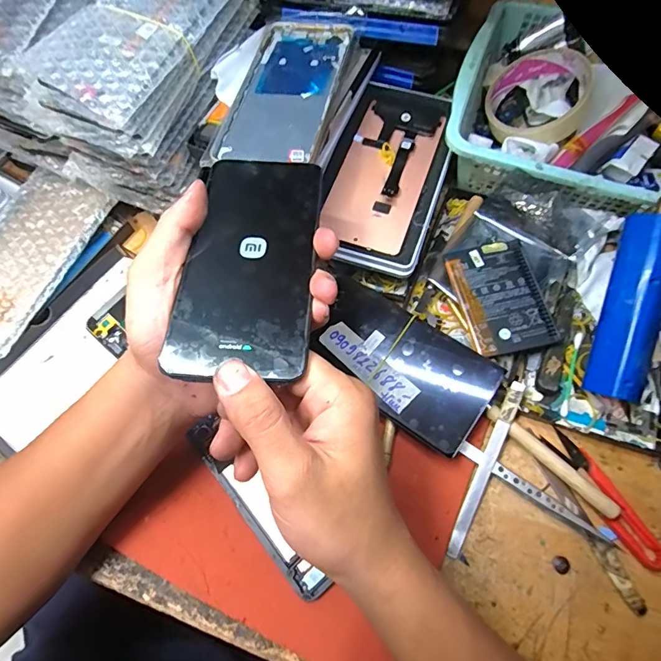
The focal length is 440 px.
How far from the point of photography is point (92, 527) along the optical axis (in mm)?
272

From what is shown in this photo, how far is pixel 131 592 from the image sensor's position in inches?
11.75

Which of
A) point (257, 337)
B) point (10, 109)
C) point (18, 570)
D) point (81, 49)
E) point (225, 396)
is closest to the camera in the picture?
point (225, 396)

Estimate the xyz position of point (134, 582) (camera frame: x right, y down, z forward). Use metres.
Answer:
(-0.136, 0.174, 0.301)

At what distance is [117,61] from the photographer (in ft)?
0.984

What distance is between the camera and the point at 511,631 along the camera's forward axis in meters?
0.282

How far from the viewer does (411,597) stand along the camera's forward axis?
0.206 m

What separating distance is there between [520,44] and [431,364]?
0.310 m

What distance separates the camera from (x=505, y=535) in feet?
0.998

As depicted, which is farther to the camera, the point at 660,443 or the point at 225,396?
the point at 660,443

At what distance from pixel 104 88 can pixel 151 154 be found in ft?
0.156

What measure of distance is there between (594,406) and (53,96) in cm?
44.9

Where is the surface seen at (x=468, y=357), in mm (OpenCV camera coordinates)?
(102, 20, 322)

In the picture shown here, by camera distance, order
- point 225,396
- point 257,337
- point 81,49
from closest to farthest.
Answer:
point 225,396 < point 257,337 < point 81,49

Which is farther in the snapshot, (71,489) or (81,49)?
(81,49)

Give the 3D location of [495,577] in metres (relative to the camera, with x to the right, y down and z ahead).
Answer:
(0.111, 0.167, 0.295)

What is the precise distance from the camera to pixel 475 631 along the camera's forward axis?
20.8cm

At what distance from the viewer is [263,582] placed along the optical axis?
29.7 centimetres

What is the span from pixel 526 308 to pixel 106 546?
354 millimetres

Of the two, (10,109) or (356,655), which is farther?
(10,109)

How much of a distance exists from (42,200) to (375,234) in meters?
0.303

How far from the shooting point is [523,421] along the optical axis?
1.092 ft

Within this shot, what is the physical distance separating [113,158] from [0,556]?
0.913 feet
